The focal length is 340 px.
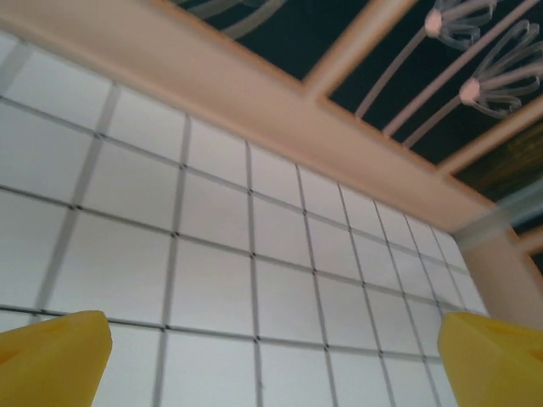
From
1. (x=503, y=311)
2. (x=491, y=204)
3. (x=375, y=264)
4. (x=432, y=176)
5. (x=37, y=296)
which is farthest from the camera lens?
(x=491, y=204)

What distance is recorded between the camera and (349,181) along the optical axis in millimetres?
652

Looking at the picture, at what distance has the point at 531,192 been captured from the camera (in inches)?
29.43

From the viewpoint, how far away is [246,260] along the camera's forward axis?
0.400 metres

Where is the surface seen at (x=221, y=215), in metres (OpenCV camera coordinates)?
(-0.060, 0.013, 0.415)

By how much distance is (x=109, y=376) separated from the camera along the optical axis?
25.7 cm

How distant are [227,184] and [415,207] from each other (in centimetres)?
48.8

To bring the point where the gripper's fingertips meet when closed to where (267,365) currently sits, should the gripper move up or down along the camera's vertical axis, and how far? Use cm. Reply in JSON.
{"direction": "down", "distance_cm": 13.0}

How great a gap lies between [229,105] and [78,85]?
0.201 meters

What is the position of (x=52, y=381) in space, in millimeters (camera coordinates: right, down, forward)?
(-47, 38, 72)

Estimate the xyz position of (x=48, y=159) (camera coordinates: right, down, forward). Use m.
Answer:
(-0.215, -0.044, 0.323)

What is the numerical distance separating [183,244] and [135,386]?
0.141m

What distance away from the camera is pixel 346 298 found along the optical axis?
0.470 m

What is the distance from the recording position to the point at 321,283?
456 mm

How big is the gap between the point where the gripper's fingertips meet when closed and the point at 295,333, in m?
0.314

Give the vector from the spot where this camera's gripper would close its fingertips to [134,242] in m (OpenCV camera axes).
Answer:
(-0.134, 0.003, 0.235)

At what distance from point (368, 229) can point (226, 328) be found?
356 mm

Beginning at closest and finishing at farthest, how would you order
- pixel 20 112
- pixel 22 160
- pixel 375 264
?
1. pixel 22 160
2. pixel 20 112
3. pixel 375 264

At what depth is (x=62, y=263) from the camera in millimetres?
281

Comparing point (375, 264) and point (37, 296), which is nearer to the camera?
point (37, 296)

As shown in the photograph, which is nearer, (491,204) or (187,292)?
(187,292)

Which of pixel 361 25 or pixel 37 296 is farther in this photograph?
pixel 361 25

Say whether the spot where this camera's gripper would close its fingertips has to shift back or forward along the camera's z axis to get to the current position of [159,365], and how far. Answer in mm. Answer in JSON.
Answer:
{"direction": "forward", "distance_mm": 189}

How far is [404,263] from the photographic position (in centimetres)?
61.7

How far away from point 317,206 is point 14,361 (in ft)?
1.645

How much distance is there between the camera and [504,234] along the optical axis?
0.796 m

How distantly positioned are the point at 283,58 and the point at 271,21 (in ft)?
0.174
